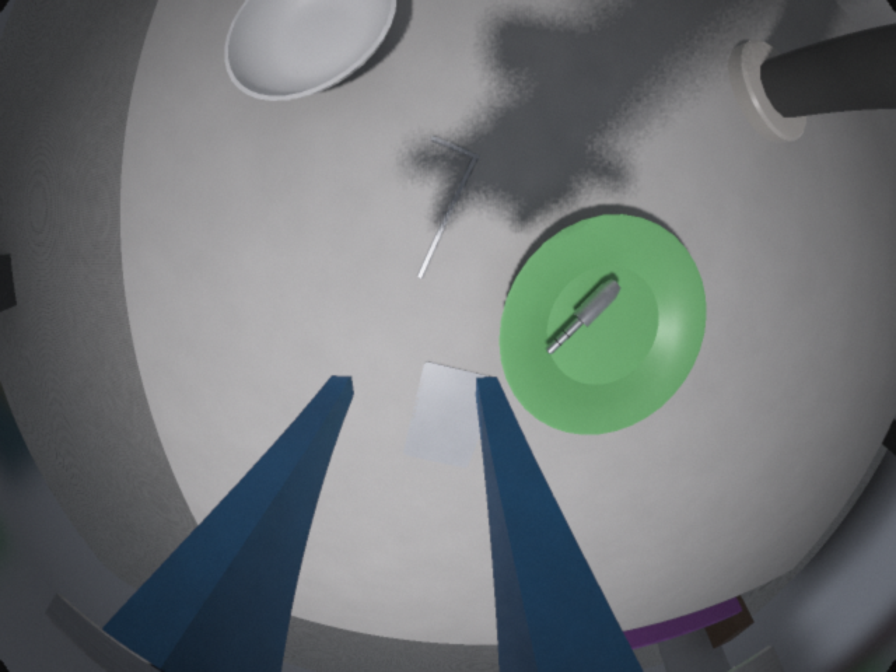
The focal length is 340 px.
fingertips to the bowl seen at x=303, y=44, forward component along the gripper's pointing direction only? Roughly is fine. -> Around 13 cm.
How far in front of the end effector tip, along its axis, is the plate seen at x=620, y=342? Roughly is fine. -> Around 11 cm.
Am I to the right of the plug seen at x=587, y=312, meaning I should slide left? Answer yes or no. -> No.
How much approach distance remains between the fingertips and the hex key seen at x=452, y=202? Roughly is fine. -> Around 12 cm.
